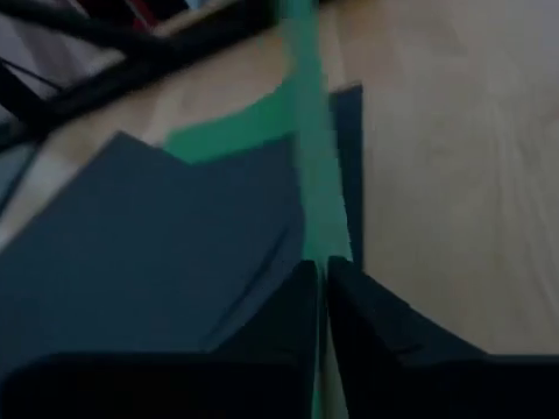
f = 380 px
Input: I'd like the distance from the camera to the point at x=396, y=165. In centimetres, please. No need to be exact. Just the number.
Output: 23
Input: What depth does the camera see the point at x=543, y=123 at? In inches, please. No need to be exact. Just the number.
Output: 8
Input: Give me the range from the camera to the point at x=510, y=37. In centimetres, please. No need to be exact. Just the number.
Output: 25
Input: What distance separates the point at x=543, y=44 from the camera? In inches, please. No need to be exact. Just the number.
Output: 9
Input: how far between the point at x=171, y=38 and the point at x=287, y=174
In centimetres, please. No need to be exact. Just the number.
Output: 28
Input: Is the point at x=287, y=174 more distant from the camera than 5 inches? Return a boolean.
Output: True
